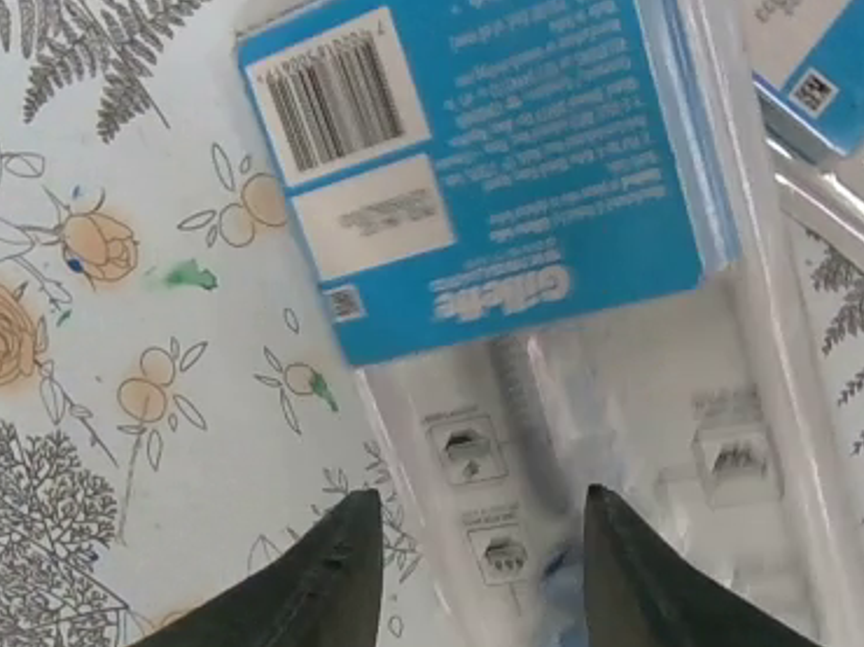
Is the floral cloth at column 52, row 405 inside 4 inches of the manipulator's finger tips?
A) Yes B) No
B) No
